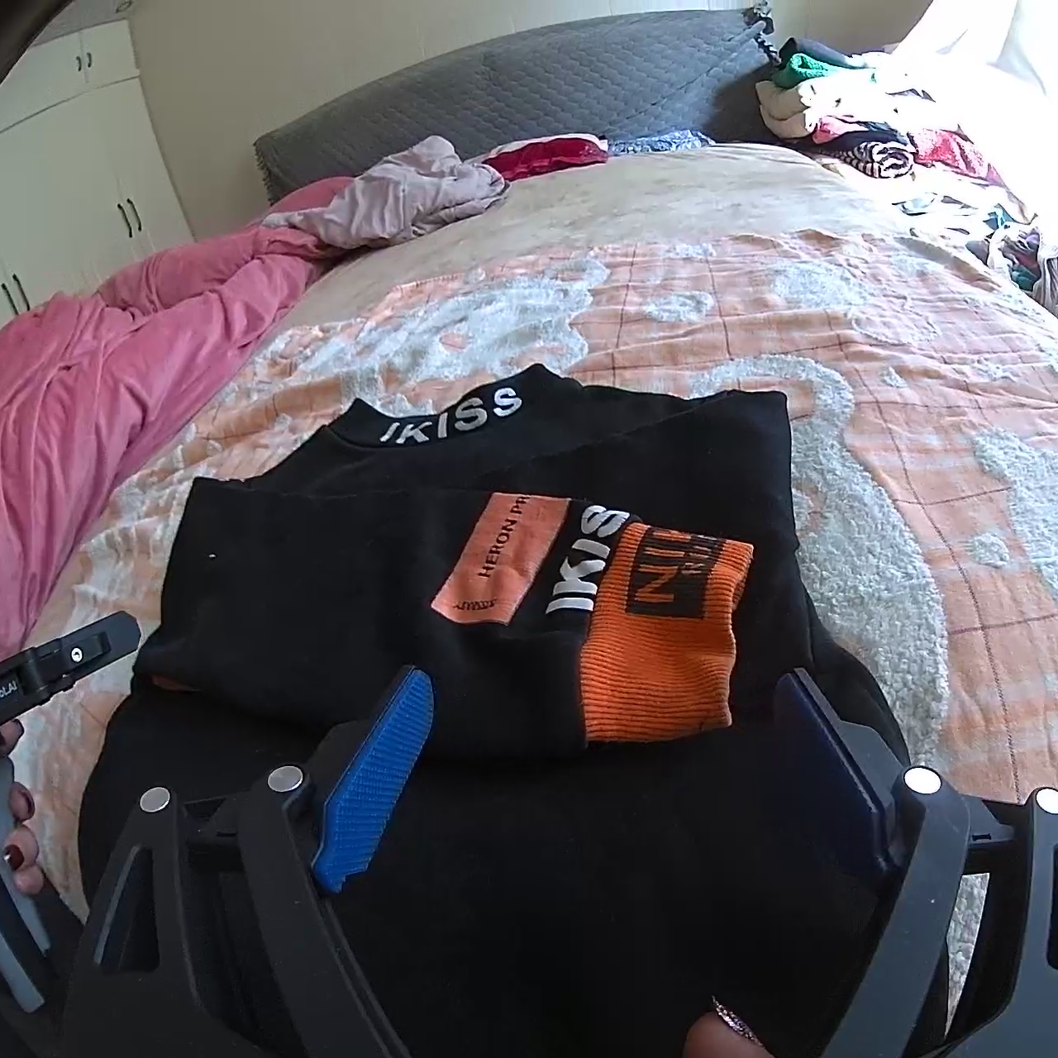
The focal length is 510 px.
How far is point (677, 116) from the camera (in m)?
1.332
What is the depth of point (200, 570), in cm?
22.9
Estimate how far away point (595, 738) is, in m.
0.153
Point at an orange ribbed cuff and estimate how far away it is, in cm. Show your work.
Position in the image: (660, 647)
Opposite edges: (588, 628), (735, 647)
Span in pixels = √((735 − 588)² + (647 − 628)²) = 148 px
Real span ≈ 5.1 cm
Distance = focal length × real span ÷ span in pixels = 510 × 5.1 ÷ 148 = 17.6 cm
